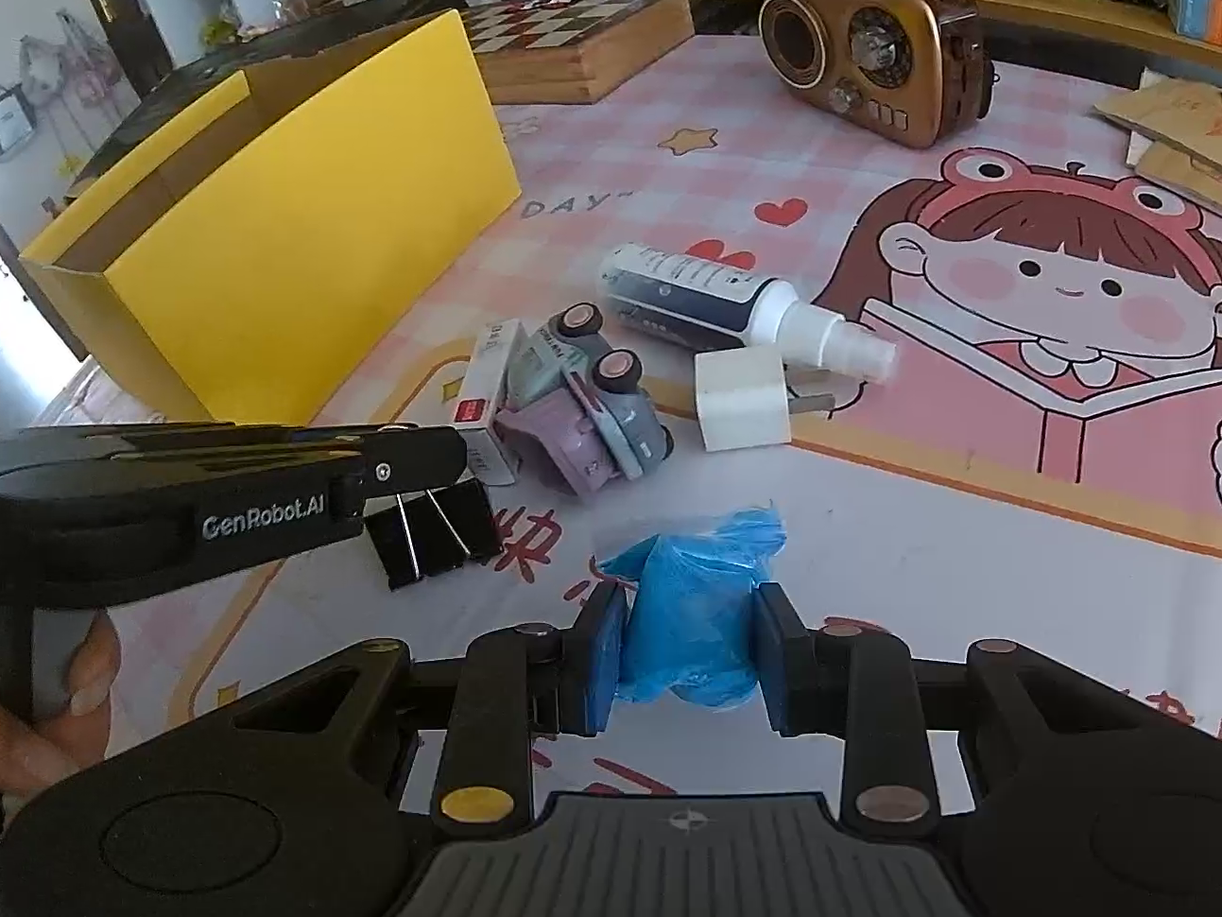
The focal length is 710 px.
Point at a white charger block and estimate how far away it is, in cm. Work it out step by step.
Location: (743, 398)
Endpoints: (737, 349), (748, 448)
Span in the image = √((748 − 737)² + (448 − 349)²) = 100 px
True span ≈ 3.2 cm
Distance = focal length × true span / span in the image = 710 × 3.2 / 100 = 22.7 cm
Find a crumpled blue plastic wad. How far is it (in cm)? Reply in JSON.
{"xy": [686, 608], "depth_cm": 13.6}
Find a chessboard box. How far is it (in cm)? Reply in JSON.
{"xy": [576, 40], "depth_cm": 42.9}
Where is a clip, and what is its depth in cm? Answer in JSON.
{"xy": [436, 531], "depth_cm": 21.6}
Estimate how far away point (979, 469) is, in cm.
21.2
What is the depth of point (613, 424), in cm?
20.7
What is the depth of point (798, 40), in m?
0.357
